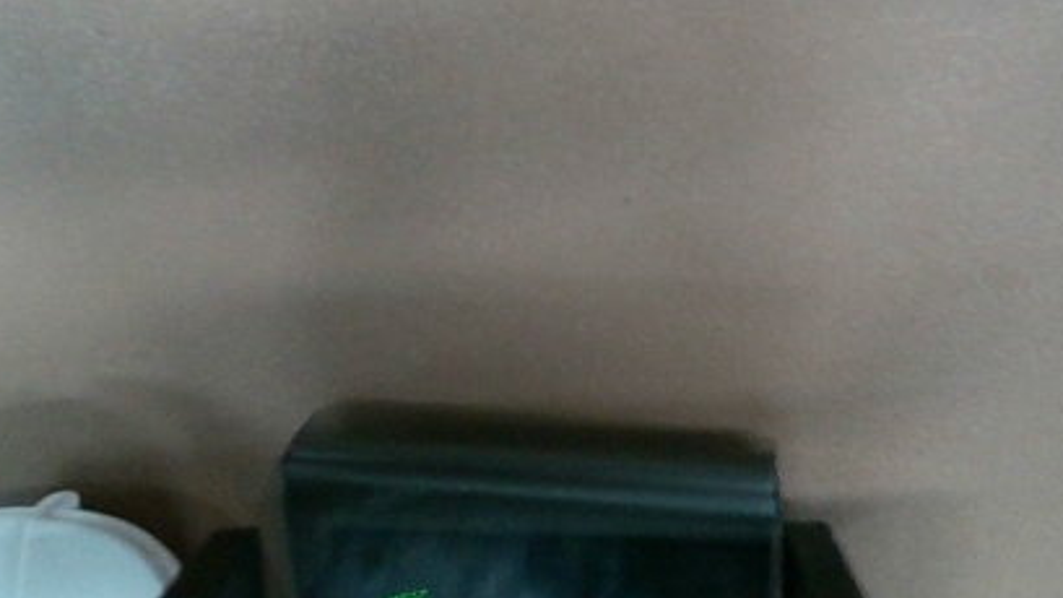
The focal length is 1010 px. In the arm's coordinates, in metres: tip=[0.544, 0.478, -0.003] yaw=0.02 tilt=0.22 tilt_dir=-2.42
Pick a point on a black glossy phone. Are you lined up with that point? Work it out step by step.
Black glossy phone: pixel (534, 510)
Going straight down, the gripper lands at: (522, 554)
Gap right in the image ≈ 0.007 m
Gap up in the image ≈ 0.023 m
Image right, in the arm's axes = (cos(yaw), sin(yaw)) = (cos(0.02), sin(0.02)) = (1.000, 0.020)
Image up, in the arm's axes = (-sin(yaw), cos(yaw)) = (-0.020, 1.000)
Move = gap right * image right + gap up * image up = 0.007 * (1.000, 0.020) + 0.023 * (-0.020, 1.000) = (0.007, 0.023) m
Goal = tip + move = (0.544, 0.478) + (0.007, 0.023) = (0.551, 0.501) m
Length of the move = sqrt(0.007^2 + 0.023^2) = 0.024 m
Lined up (within 0.02 m)? 0.024 >= 0.02, so no
